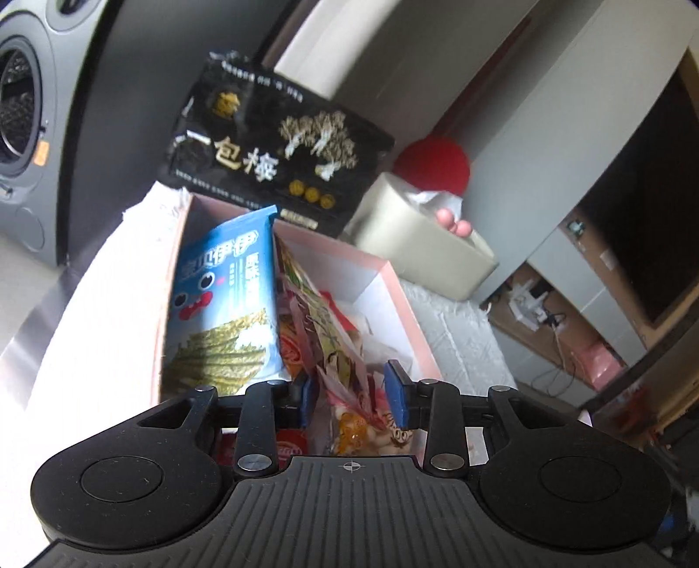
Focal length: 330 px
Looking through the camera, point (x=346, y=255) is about 29.9 centimetres away.
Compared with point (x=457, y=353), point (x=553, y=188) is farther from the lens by 55.7 centimetres.
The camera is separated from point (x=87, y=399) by 13.6 centimetres.
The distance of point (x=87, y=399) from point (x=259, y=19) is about 51.5 centimetres.
